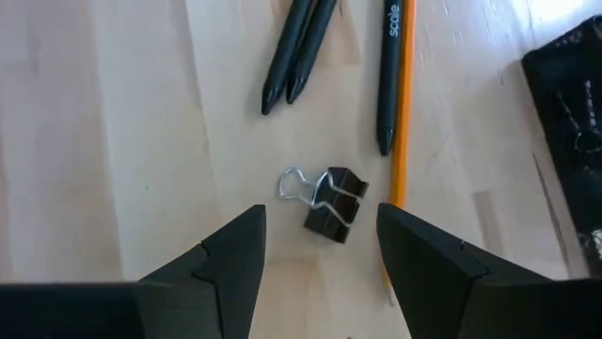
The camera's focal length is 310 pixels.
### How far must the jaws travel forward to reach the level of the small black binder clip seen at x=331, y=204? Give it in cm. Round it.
About 3 centimetres.

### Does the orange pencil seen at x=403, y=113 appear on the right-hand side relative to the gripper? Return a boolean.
True

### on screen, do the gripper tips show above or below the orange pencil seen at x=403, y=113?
The gripper tips appear below the orange pencil seen at x=403, y=113 in the image.

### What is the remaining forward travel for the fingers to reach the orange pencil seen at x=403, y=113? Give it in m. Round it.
Still 0.06 metres.

